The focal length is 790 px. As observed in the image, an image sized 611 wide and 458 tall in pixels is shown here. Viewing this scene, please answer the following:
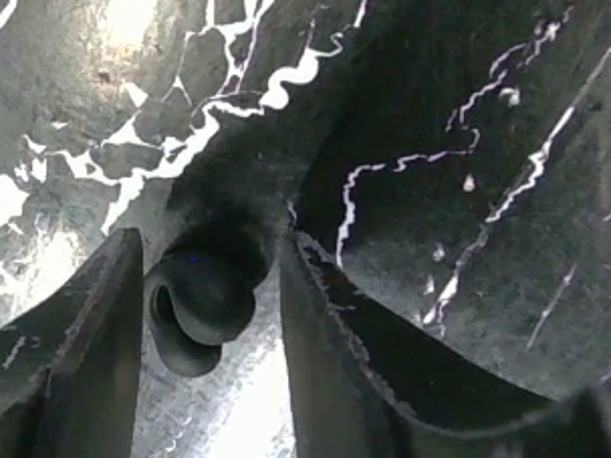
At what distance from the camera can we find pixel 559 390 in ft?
0.516

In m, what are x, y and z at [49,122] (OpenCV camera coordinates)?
(-0.051, -0.021, 0.151)

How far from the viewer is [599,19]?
0.400ft

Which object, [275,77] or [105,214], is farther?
[105,214]

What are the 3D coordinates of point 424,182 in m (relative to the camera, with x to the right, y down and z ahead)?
(0.020, -0.008, 0.141)

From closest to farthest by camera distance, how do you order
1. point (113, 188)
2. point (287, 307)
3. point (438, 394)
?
point (438, 394)
point (287, 307)
point (113, 188)

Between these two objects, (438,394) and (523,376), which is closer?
(438,394)

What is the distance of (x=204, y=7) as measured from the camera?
0.133 metres

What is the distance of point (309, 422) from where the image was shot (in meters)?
0.107

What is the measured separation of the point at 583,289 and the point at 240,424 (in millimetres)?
79

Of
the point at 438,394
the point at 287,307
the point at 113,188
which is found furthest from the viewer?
the point at 113,188

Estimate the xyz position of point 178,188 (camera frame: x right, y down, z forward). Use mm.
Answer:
(-25, -8, 153)

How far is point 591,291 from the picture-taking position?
0.145 metres

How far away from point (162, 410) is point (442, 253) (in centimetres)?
7.7

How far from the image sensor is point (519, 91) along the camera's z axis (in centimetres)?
13.0

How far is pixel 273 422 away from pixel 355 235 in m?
0.052

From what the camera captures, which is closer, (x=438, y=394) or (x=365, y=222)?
(x=438, y=394)

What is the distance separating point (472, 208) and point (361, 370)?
0.210 ft

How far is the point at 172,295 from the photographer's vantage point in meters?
0.154

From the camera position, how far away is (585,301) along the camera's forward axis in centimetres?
14.7

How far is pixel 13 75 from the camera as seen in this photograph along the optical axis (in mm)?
147

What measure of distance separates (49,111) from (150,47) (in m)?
0.027

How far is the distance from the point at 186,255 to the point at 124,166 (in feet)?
0.070
